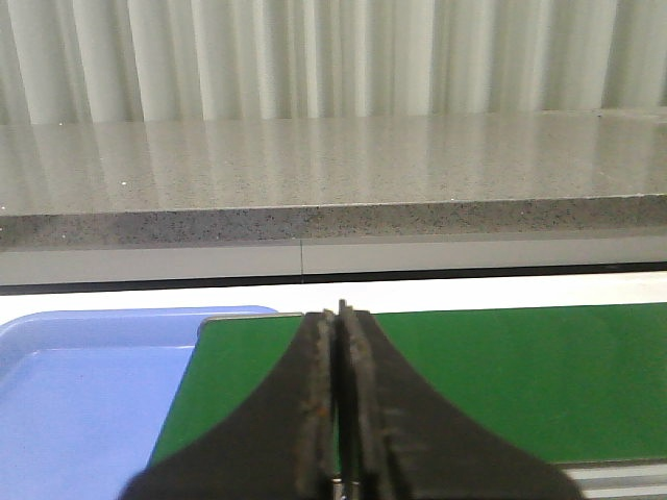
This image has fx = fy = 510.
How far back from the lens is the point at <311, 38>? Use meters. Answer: 1.027
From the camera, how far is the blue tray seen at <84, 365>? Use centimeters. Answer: 45.5
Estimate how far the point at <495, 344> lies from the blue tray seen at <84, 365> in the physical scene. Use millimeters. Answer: 349
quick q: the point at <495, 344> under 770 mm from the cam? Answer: yes
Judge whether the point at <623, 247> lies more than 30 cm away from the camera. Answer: yes
